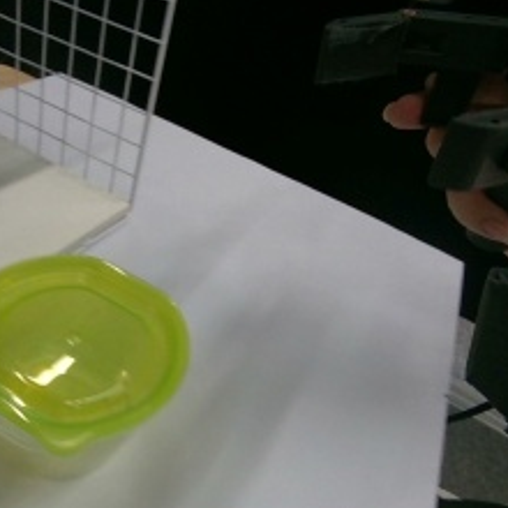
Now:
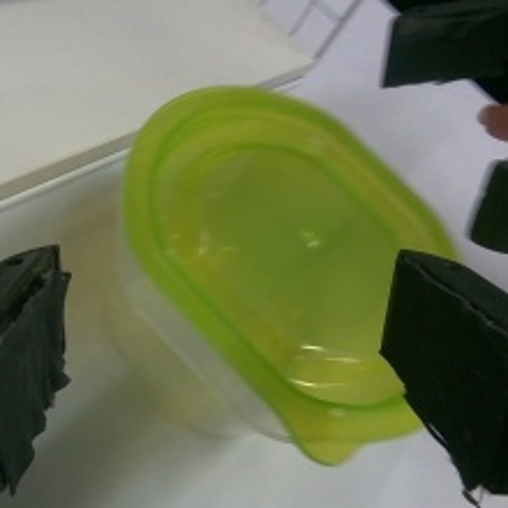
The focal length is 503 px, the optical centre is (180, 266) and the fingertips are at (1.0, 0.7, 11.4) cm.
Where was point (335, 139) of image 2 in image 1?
[96, 269]
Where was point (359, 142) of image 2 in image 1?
[111, 266]
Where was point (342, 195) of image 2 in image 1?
[107, 301]
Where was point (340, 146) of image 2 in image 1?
[99, 273]
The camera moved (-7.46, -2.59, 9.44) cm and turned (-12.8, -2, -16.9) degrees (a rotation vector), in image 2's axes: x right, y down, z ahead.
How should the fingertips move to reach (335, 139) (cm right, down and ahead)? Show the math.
Match in image 1: (96, 269)
Lens distortion: small
With the camera's turn undone = (96, 269) rotated by (12.8, 2, 16.9) degrees = (131, 134)
Disparity in x = 131 - 335 = -204 px
Pixels from centre = 131 - 180 = -49 px
Depth = (focal length * move right - pixels from centre * move ahead) / disparity = (503 * (-7.46) - (-49) * 9.44) / (-204) = (-3752.38 - (-462.56)) / (-204) = -3289.82 / (-204) = 16.1 cm
Right of the camera = (x - centre x) * depth / focal length = (335 - 180) * 16.1 / 503 = 5.0 cm
Down from the camera = (y - centre y) * depth / focal length = (139 - 266) * 16.1 / 503 = -4.1 cm
From the fingertips = (right, down, depth) - fingertips = (5.0, -4.1, 16.1) - (1.0, 0.7, 11.4) = (4.0, -4.8, 4.7) cm
Would the fingertips close on that exact spot? no
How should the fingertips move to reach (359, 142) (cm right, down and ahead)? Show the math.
Match in image 1: (111, 266)
Lens distortion: small
With the camera's turn undone = (111, 266) rotated by (12.8, 2, 16.9) degrees = (147, 135)
Disparity in x = 147 - 359 = -212 px
Pixels from centre = 147 - 180 = -33 px
Depth = (focal length * move right - pixels from centre * move ahead) / disparity = (503 * (-7.46) - (-33) * 9.44) / (-212) = (-3752.38 - (-311.52)) / (-212) = -3440.86 / (-212) = 16.2 cm
Right of the camera = (x - centre x) * depth / focal length = (359 - 180) * 16.2 / 503 = 5.8 cm
Down from the camera = (y - centre y) * depth / focal length = (142 - 266) * 16.2 / 503 = -4.0 cm
From the fingertips = (right, down, depth) - fingertips = (5.8, -4.0, 16.2) - (1.0, 0.7, 11.4) = (4.8, -4.7, 4.8) cm
Would the fingertips close on that exact spot? no
